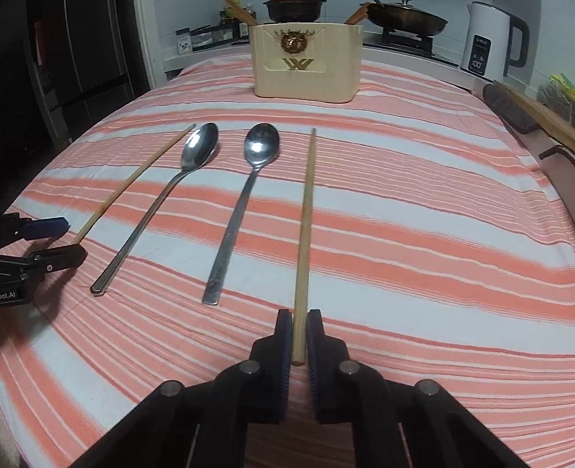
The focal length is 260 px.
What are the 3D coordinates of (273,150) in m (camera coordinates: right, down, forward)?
(-0.013, -0.077, 0.228)

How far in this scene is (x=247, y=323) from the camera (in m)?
0.13

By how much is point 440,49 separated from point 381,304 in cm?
130.9

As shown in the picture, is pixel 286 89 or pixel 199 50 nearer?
pixel 286 89

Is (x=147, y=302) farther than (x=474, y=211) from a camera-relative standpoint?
No

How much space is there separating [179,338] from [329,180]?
0.16 m

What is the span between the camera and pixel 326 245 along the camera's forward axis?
160 mm

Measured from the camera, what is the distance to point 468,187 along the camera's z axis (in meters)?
0.20

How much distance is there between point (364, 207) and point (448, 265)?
0.07 metres

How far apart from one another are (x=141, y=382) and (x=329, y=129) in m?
0.29

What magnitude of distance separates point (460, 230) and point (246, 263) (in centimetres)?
15.7

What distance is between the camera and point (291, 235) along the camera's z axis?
167 millimetres

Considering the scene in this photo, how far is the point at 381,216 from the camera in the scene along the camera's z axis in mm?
176

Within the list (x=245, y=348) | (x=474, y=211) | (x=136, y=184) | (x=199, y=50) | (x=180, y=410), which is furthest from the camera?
(x=199, y=50)

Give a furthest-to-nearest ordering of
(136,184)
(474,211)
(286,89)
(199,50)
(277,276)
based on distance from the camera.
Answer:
(199,50), (286,89), (136,184), (474,211), (277,276)

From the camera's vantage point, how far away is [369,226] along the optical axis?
170 millimetres

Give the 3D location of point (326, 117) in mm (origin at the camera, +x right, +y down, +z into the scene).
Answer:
(49, -148, 299)

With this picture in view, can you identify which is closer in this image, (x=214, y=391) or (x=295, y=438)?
(x=214, y=391)

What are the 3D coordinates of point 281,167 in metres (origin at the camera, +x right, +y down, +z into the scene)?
(-0.006, -0.059, 0.223)

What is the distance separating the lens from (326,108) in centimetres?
32.4

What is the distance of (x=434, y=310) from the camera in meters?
0.12

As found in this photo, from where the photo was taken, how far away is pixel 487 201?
0.18 meters

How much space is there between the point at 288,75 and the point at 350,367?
1.259ft
